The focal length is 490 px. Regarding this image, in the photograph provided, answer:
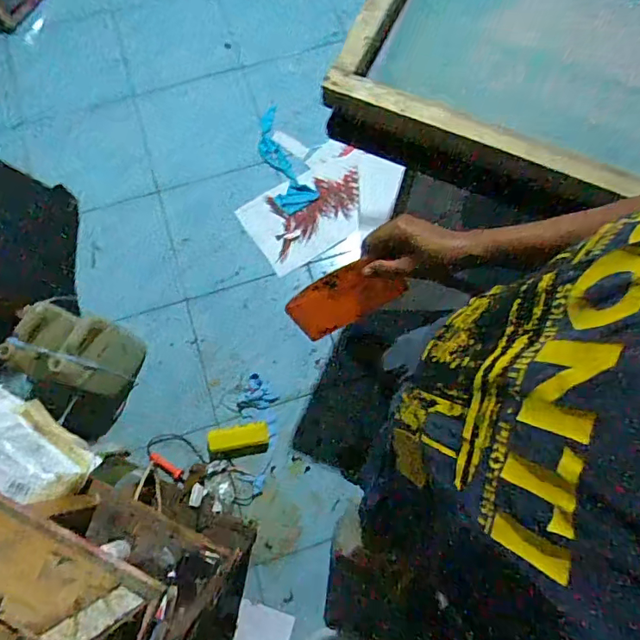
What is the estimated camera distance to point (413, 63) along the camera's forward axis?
0.797m

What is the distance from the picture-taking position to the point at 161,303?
1.464m

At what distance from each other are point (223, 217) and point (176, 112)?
334 millimetres

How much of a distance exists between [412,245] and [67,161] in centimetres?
130.6

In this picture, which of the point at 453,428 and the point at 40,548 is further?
the point at 40,548

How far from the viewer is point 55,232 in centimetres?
144.3

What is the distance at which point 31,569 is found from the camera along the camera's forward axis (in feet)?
1.809

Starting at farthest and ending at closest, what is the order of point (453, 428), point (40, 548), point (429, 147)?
point (429, 147) > point (40, 548) > point (453, 428)

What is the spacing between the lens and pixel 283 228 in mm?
1547

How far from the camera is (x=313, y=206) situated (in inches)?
61.15

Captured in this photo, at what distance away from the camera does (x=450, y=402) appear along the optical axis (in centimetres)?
36.0

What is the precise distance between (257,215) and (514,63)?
3.032ft

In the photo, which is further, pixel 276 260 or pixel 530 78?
pixel 276 260

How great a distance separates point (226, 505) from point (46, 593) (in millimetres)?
828

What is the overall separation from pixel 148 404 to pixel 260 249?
56.5 cm

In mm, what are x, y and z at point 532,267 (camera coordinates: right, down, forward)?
(226, -55, 524)

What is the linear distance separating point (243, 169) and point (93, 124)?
448mm

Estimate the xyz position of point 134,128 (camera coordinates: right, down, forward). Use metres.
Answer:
(-0.557, -0.572, 1.476)

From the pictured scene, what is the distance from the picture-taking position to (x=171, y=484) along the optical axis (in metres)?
1.333

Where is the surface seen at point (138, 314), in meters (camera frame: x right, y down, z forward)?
(-0.531, -0.016, 1.441)

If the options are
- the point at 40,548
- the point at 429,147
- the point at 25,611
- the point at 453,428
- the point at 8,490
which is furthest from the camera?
the point at 8,490

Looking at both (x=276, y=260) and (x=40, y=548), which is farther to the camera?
(x=276, y=260)

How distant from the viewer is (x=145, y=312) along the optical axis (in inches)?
57.02
